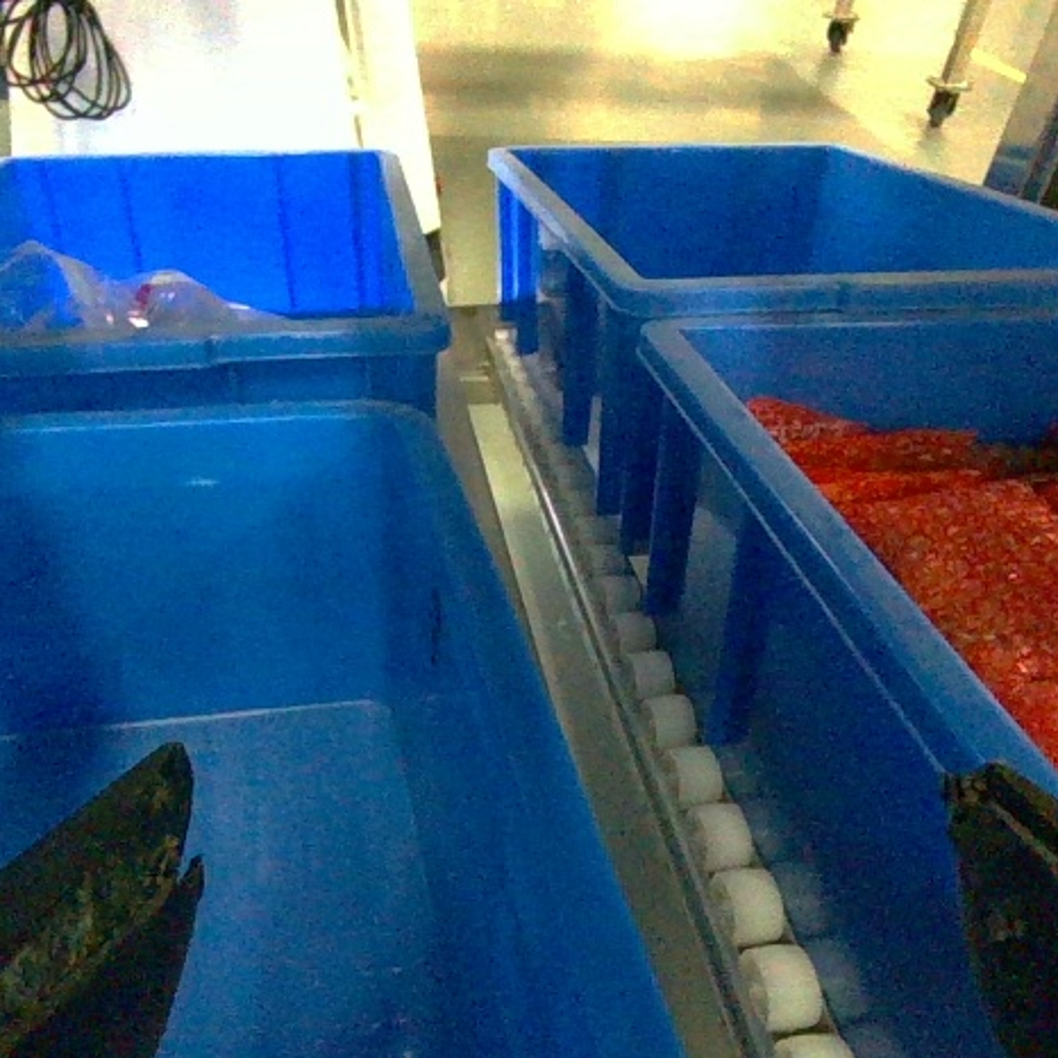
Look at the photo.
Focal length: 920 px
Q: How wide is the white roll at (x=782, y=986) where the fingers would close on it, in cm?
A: Best guess: 2.6cm.
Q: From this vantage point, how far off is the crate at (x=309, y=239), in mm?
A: About 869mm.
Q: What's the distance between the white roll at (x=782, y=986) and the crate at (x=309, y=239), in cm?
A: My estimate is 75.7cm.
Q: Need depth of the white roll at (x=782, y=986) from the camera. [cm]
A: 35.0cm from the camera.
